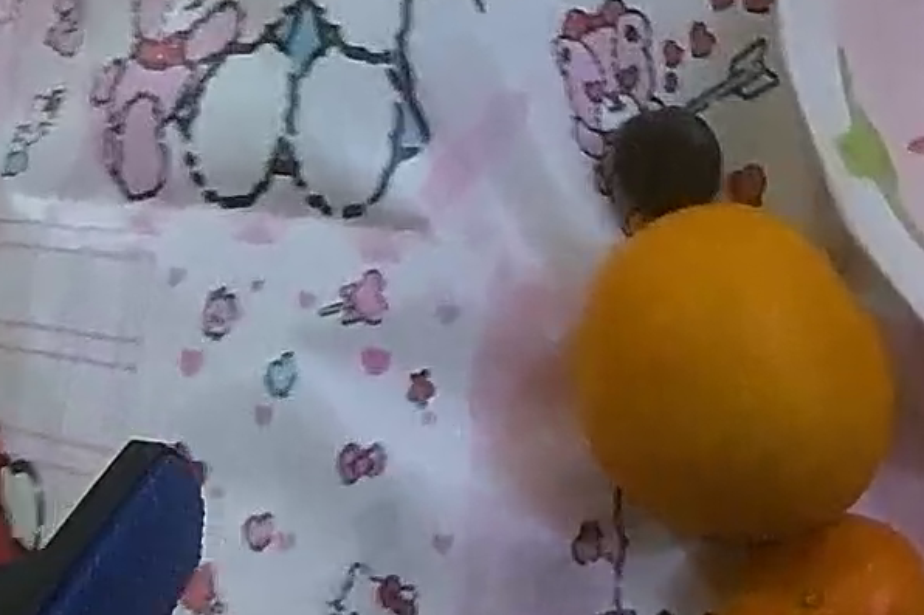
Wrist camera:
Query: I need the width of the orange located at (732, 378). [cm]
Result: About 5.5 cm
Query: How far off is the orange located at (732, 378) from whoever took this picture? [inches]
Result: About 6.0 in
